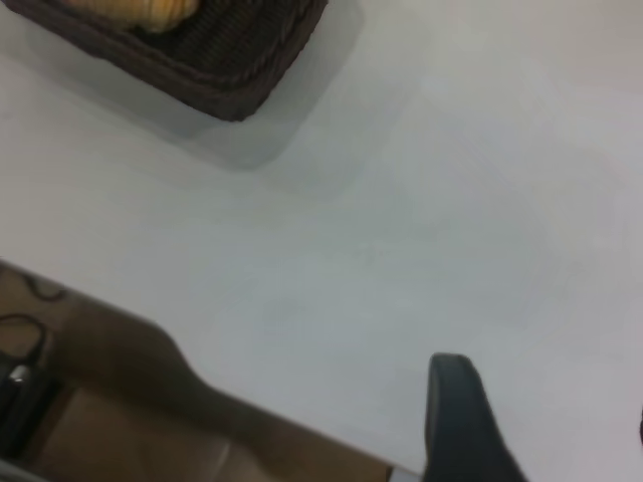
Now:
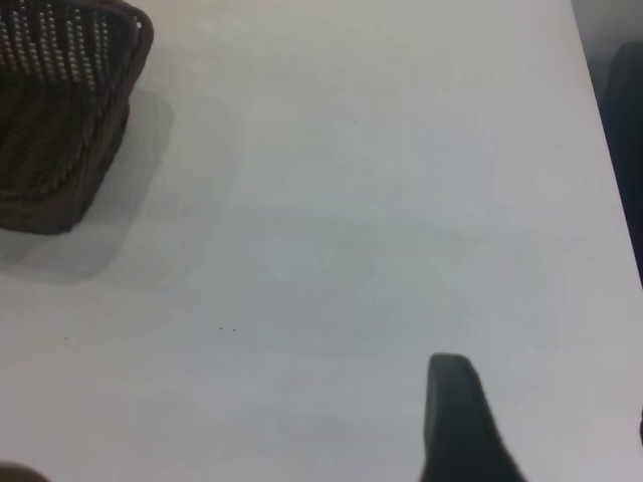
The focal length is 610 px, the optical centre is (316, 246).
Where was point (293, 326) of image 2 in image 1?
[434, 269]
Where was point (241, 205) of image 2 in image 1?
[411, 131]
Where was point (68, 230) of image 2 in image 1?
[242, 120]
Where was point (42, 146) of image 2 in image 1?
[235, 29]
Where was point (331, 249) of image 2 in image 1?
[493, 199]
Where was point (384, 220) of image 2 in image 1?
[559, 182]
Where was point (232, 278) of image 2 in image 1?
[385, 205]
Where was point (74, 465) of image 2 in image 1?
[207, 340]
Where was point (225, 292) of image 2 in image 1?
[375, 217]
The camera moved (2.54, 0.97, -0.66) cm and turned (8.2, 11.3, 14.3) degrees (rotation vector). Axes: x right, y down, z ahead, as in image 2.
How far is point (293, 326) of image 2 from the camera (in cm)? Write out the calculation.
Match in image 1: (434, 269)
Lens distortion: small
Without the rotation = (434, 269) rotated by (-8.2, -11.3, -14.3) degrees = (327, 341)
Parallax in x = 327 - 293 = 34 px
Pixels from centre = 327 - 316 = 11 px
Depth = (focal length · move right - pixels from centre · move ahead) / parallax = (610 · 2.54 - 11 · (-0.66)) / 34 = (1549.4 - (-7.26)) / 34 = 1556.66 / 34 = 45.8 cm
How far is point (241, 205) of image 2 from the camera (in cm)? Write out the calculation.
Match in image 1: (411, 131)
Lens distortion: small
Without the rotation = (411, 131) rotated by (-8.2, -11.3, -14.3) degrees = (271, 215)
Parallax in x = 271 - 241 = 30 px
Pixels from centre = 271 - 316 = -45 px
Depth = (focal length · move right - pixels from centre · move ahead) / parallax = (610 · 2.54 - (-45) · (-0.66)) / 30 = (1549.4 - 29.7) / 30 = 1519.7 / 30 = 50.7 cm
